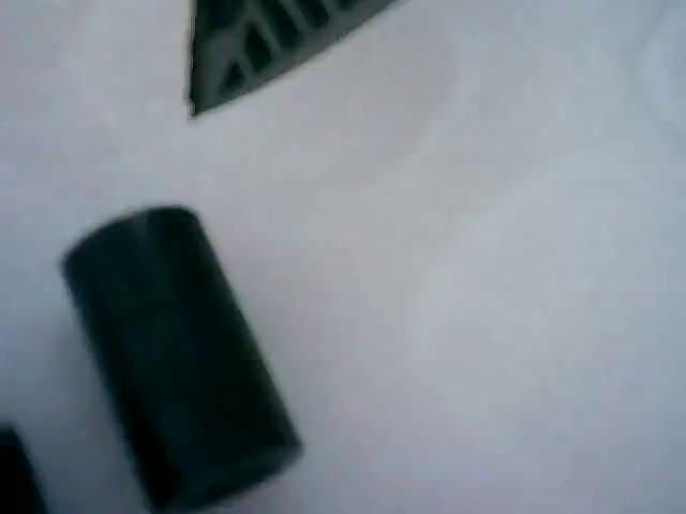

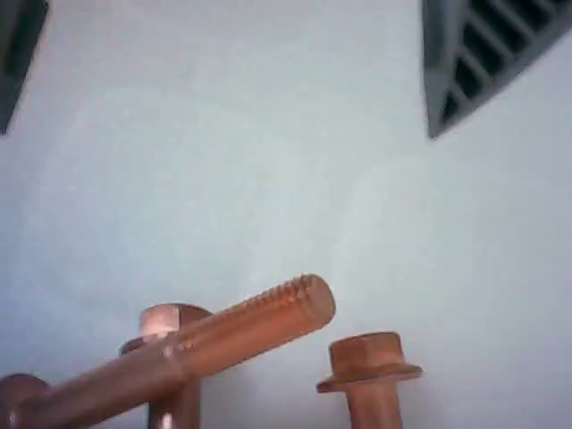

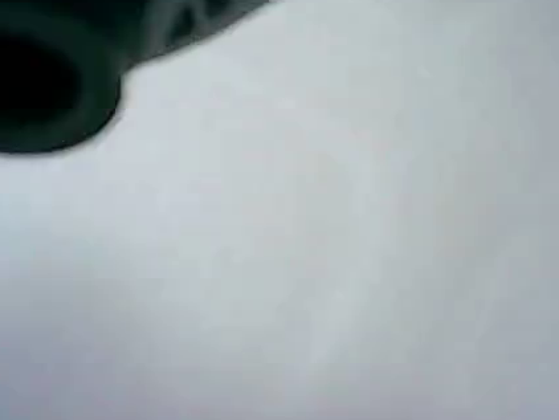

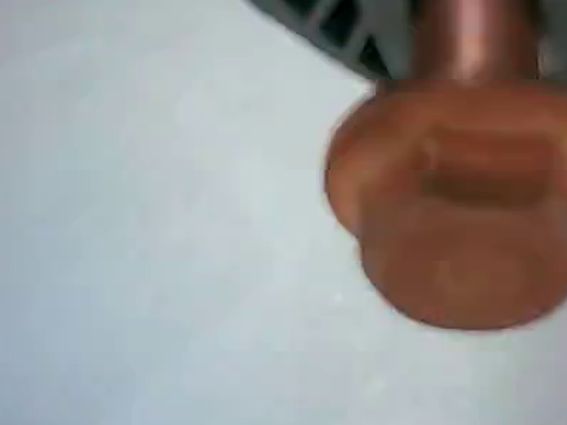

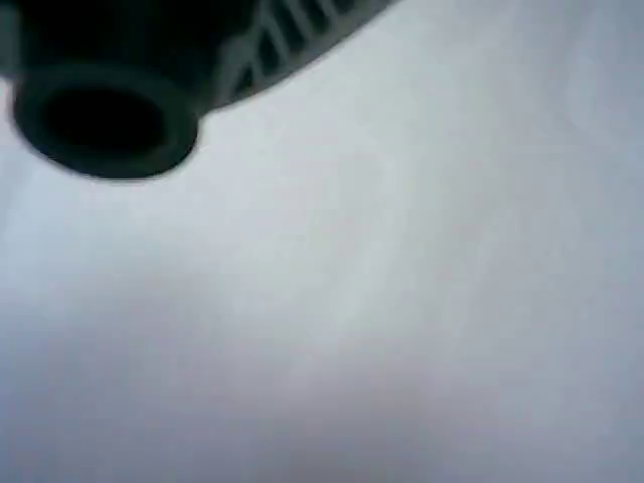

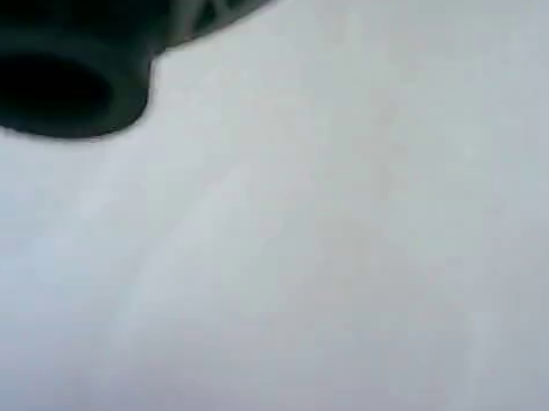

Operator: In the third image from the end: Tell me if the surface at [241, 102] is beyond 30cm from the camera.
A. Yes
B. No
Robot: B. No
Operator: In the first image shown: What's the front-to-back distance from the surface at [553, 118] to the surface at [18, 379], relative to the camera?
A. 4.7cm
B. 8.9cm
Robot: A. 4.7cm
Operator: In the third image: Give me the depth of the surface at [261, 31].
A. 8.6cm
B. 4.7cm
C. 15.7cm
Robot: C. 15.7cm
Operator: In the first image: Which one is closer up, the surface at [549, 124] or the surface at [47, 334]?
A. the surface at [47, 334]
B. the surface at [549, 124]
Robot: B. the surface at [549, 124]
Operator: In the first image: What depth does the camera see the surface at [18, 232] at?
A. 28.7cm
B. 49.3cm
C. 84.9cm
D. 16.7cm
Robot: D. 16.7cm
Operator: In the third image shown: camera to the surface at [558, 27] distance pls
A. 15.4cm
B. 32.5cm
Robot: A. 15.4cm
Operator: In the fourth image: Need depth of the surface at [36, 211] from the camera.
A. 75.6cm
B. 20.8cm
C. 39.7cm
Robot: B. 20.8cm
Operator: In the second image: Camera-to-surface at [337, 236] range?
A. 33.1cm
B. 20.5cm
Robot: B. 20.5cm
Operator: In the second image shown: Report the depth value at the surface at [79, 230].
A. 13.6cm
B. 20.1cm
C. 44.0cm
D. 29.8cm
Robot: B. 20.1cm
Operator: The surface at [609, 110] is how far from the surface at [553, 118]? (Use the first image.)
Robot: 1.6cm
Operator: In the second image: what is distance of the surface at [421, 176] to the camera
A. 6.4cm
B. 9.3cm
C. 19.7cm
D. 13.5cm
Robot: C. 19.7cm
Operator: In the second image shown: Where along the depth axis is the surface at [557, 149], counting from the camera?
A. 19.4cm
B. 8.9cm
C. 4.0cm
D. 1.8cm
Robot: A. 19.4cm
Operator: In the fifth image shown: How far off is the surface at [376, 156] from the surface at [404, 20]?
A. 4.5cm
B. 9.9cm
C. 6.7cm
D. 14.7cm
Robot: A. 4.5cm
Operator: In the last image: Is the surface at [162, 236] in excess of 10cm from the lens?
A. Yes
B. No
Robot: A. Yes
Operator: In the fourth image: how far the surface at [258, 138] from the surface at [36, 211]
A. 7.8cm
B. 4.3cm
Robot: A. 7.8cm
